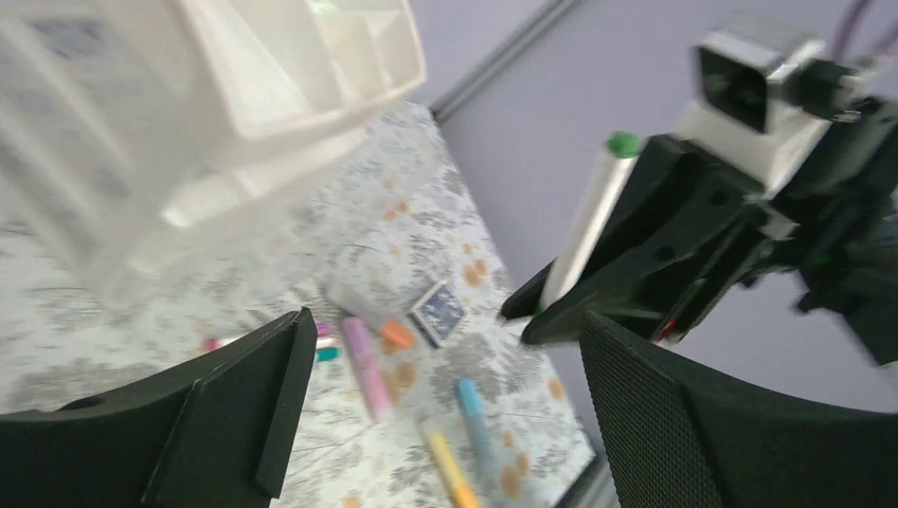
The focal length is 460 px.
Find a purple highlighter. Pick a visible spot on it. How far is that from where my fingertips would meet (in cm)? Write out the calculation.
Where the fingertips would meet: at (444, 316), depth ≈ 14.9 cm
Purple highlighter: at (357, 338), depth ≈ 49.6 cm
Ahead = object depth - fingertip depth = 49.6 - 14.9 = 34.7 cm
Right of the fingertips ≈ -10.0 cm
Down from the fingertips ≈ 6.8 cm
Straight-line distance = √(ahead² + right² + down²) = √(34.7² + (-10.0)² + 6.8²) = 36.7 cm
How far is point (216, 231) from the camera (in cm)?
33.8
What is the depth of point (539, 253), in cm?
86.4
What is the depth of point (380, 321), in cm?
53.0
